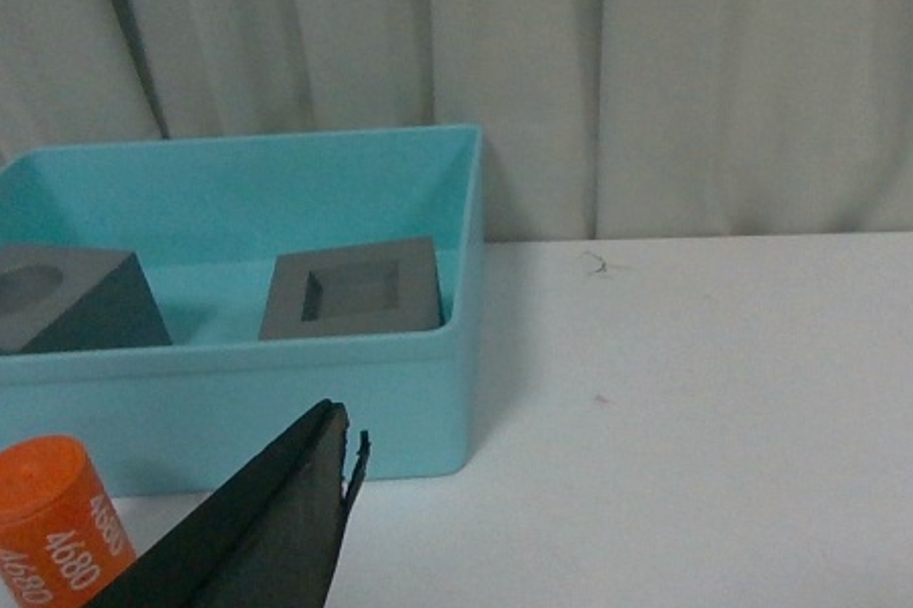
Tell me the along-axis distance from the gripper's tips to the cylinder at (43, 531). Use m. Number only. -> 0.139
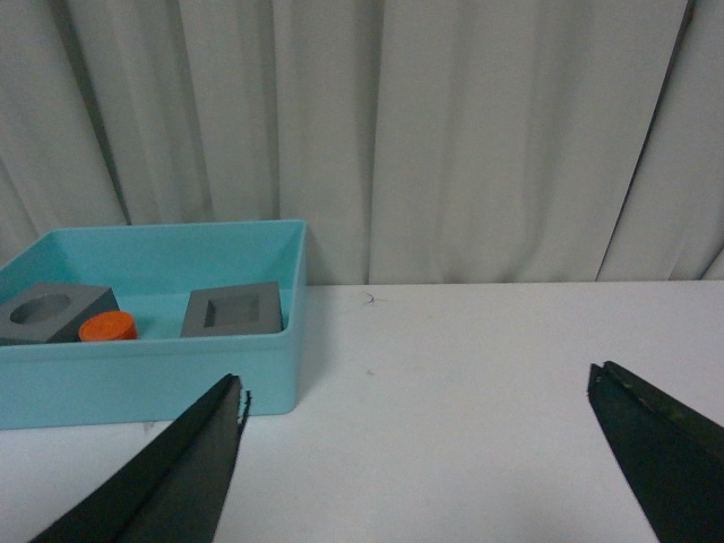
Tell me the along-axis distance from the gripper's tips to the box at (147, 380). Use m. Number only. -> 0.213
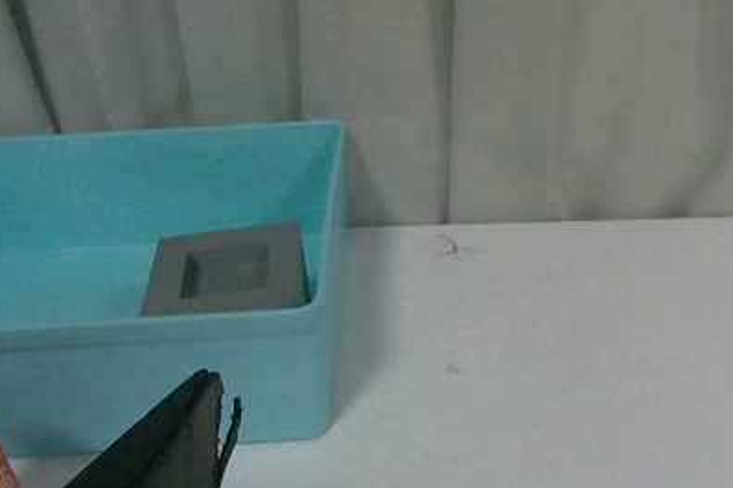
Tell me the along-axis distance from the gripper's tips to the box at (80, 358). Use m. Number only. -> 0.211
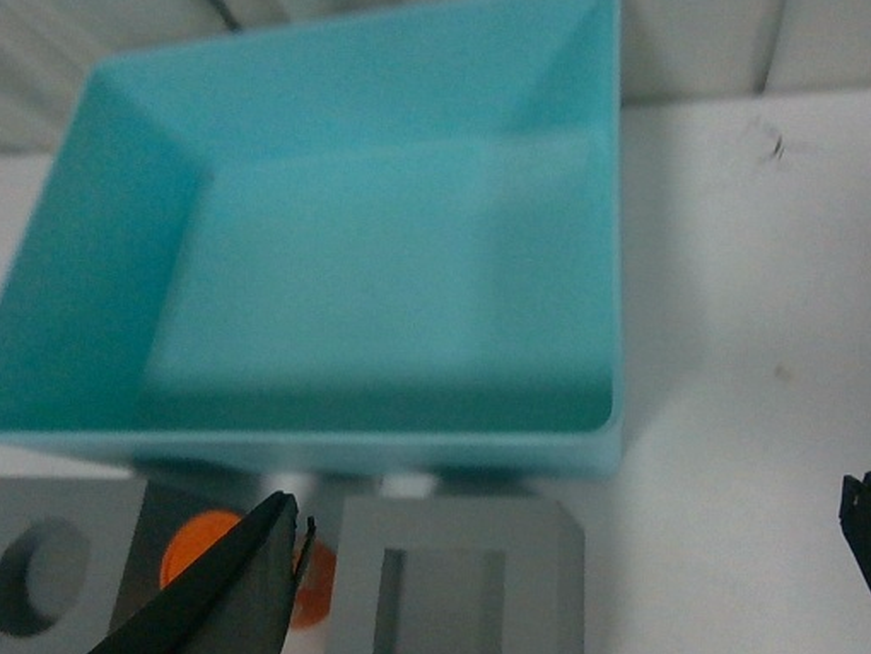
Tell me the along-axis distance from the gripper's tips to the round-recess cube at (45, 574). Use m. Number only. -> 0.142
